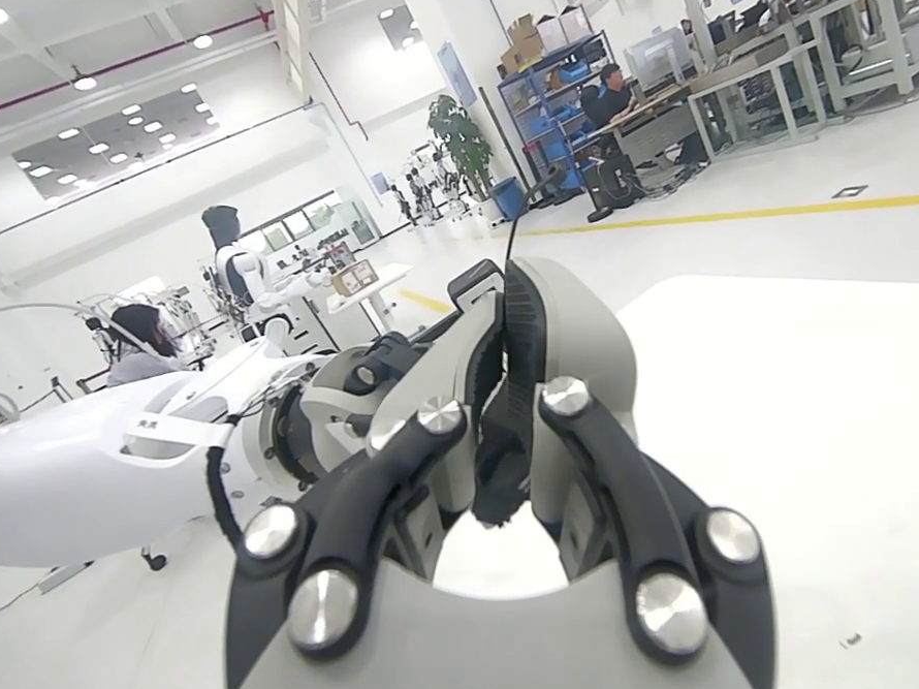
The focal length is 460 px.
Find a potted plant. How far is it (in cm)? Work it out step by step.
Pixel: (452, 128)
Edge pixels: (435, 99), (492, 186)
Apparent size = √((492 − 435)² + (186 − 99)²) = 104 px
True size ≈ 124.1 cm
Distance from the camera = focal length × true size / apparent size = 460 × 124.1 / 104 = 548.9 cm
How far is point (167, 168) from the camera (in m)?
5.83
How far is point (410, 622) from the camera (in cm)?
5.9
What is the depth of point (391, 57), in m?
6.28
